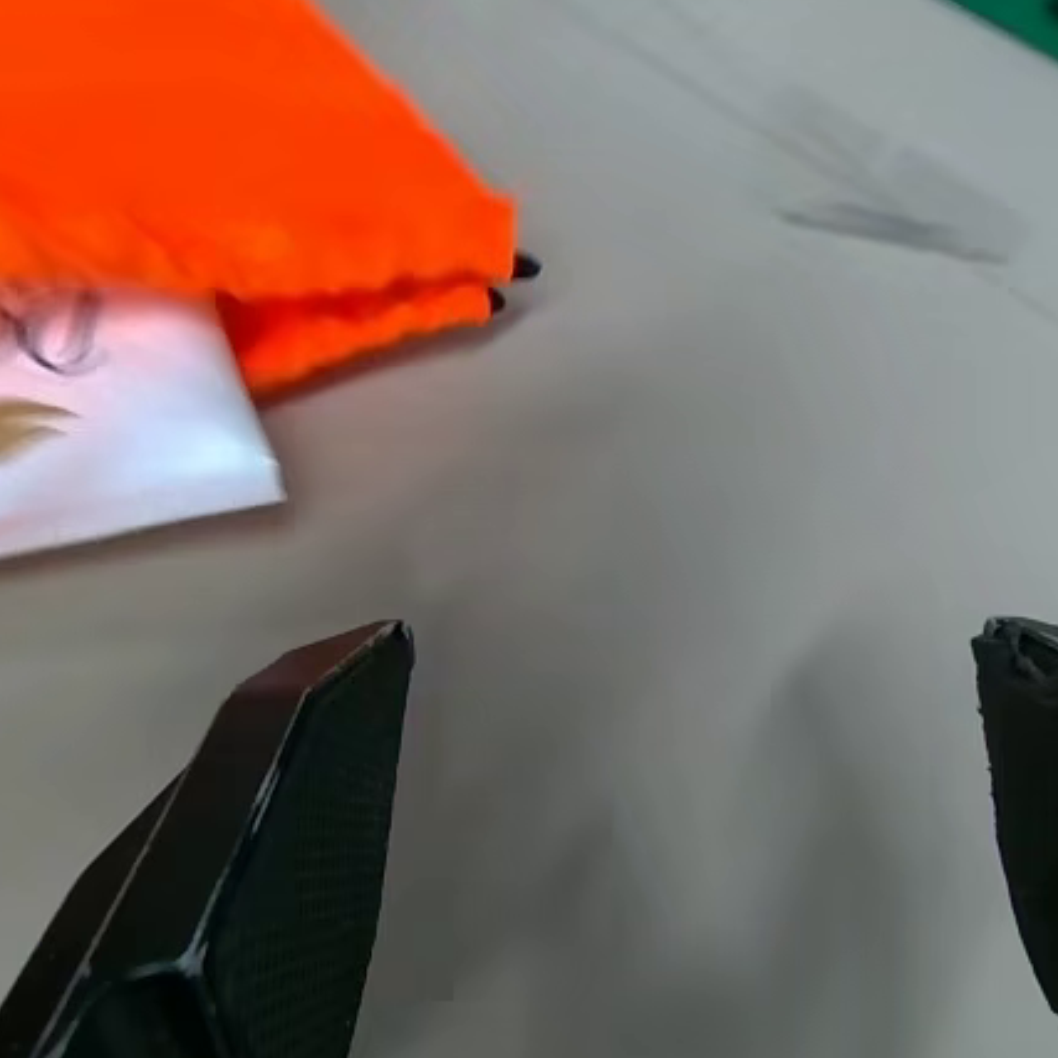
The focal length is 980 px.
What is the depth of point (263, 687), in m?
0.077
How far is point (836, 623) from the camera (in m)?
0.145
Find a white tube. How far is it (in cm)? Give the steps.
Position in the image: (33, 454)
Opposite edges: (6, 311), (52, 545)
Size in pixels = √((52 − 6)² + (545 − 311)²) = 238 px
Physical size ≈ 3.2 cm
Depth = focal length × physical size ÷ size in pixels = 980 × 3.2 ÷ 238 = 13.2 cm
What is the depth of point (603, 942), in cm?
11.1
